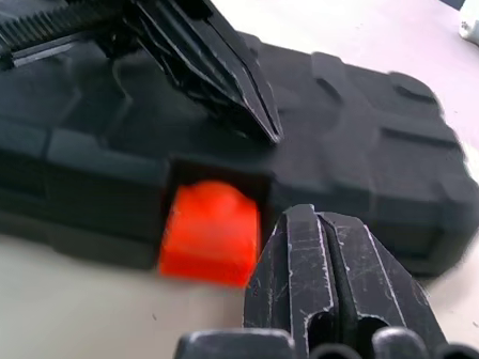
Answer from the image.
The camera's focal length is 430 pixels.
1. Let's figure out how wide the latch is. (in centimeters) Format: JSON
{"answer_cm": 3.1}
